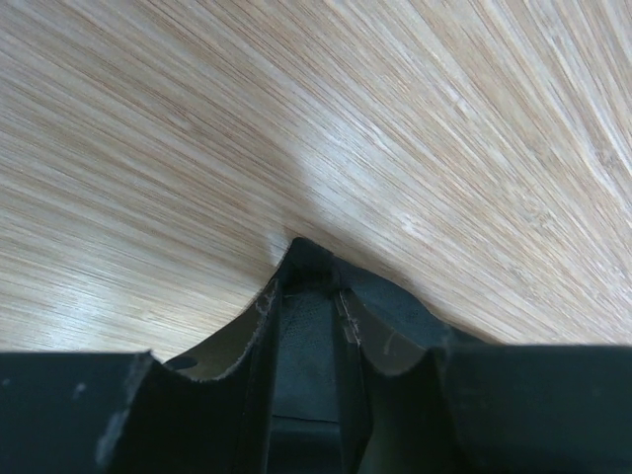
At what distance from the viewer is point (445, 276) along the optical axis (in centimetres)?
17.5

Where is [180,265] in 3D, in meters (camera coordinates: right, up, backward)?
(-0.047, -0.009, -0.134)

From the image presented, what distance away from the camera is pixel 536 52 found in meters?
0.12

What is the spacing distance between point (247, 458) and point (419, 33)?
112 millimetres

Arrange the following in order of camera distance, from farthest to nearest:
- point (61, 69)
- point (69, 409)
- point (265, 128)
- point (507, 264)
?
point (507, 264) > point (265, 128) > point (61, 69) > point (69, 409)

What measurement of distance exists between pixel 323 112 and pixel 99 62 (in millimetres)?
59

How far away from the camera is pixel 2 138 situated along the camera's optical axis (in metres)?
0.10

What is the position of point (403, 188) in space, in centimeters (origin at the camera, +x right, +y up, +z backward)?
(3.1, 1.8, -13.8)

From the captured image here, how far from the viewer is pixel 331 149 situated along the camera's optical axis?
0.400 ft

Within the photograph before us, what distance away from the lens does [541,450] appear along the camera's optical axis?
0.096 ft

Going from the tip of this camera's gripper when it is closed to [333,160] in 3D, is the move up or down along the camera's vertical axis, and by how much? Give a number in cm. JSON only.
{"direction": "up", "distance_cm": 4.3}

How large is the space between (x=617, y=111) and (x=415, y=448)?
15.4cm

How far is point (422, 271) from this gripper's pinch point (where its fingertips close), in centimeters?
5.3

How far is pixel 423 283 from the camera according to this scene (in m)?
0.17

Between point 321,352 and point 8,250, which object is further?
point 321,352

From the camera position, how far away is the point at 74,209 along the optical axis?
0.11 meters

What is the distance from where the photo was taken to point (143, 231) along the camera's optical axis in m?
0.12

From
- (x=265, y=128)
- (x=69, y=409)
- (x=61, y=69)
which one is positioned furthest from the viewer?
(x=265, y=128)

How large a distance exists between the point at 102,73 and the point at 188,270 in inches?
2.65

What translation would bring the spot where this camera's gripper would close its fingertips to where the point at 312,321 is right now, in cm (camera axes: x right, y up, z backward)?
(0.1, -1.7, -1.8)

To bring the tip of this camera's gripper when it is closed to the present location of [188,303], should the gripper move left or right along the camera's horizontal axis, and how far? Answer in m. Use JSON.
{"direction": "left", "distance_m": 0.045}

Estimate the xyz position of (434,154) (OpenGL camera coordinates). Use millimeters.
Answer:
(40, 29, -133)

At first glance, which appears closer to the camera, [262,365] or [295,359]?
[262,365]

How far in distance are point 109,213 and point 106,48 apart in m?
0.05

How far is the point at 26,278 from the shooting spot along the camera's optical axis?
12.2cm

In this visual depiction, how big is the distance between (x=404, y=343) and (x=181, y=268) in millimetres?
84

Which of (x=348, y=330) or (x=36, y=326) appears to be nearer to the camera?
(x=348, y=330)
